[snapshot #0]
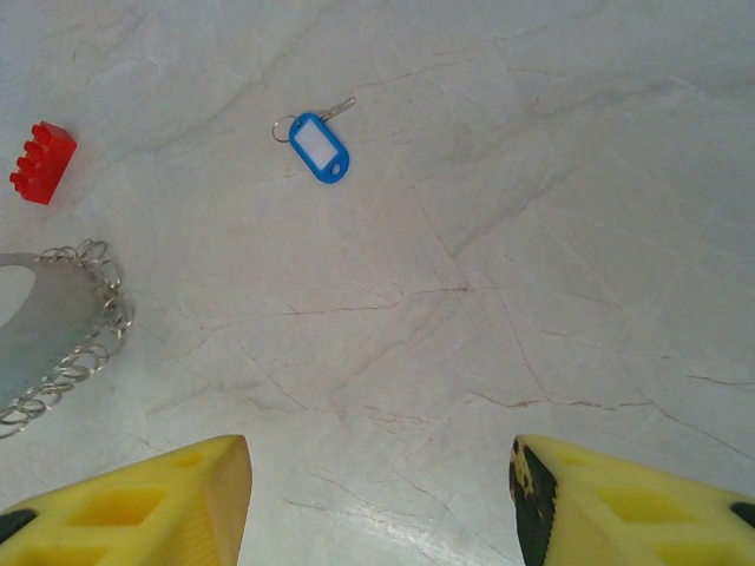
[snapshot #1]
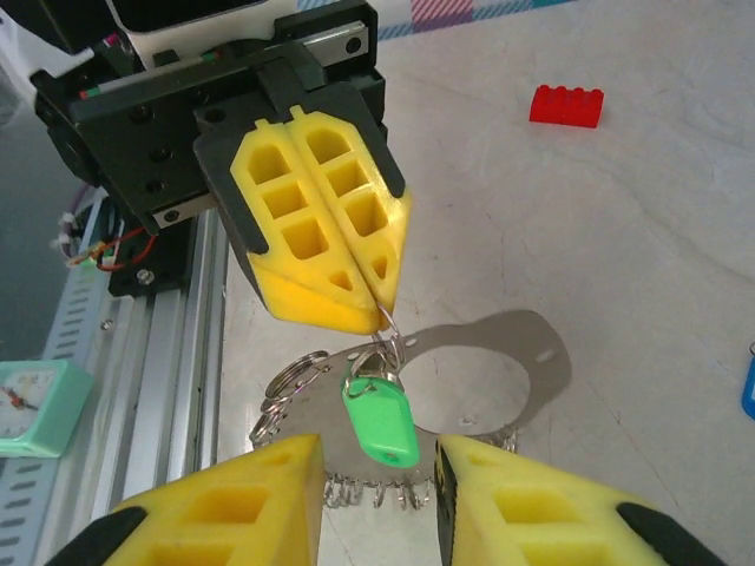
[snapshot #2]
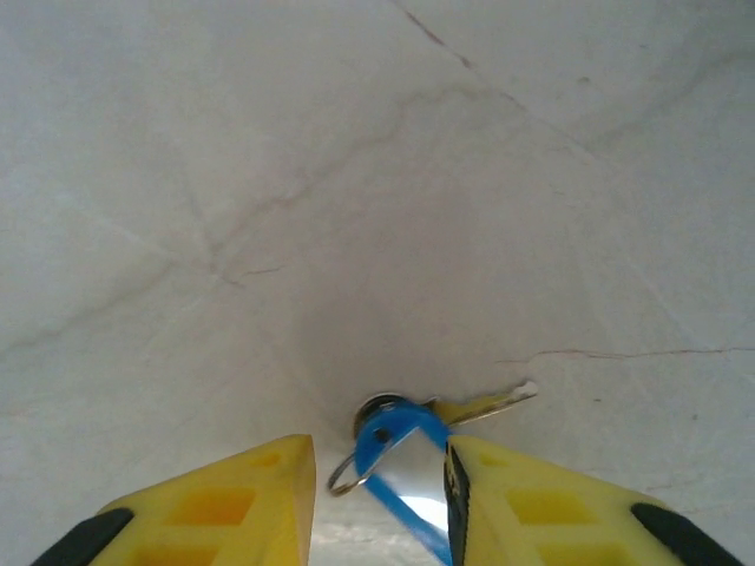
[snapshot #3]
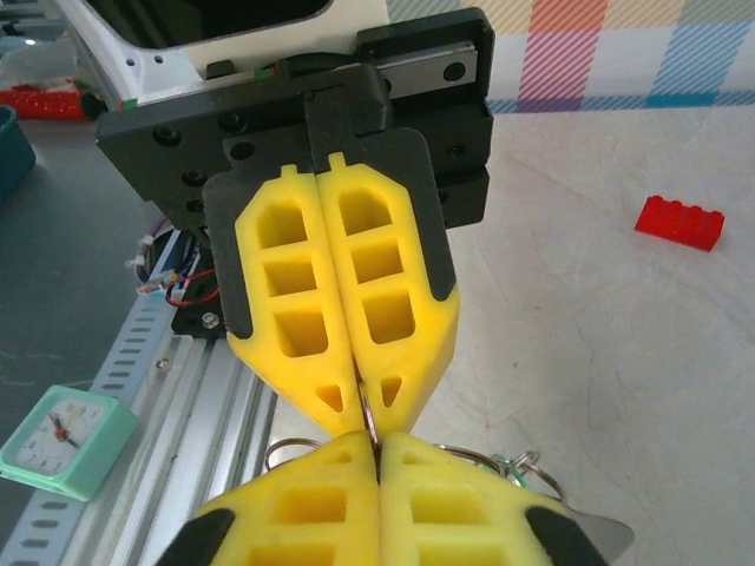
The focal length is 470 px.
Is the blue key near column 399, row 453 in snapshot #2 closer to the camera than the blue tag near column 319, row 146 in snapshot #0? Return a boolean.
True
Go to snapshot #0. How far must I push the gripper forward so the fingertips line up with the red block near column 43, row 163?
0.327 m
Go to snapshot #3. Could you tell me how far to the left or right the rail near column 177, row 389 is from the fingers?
0.151 m to the left
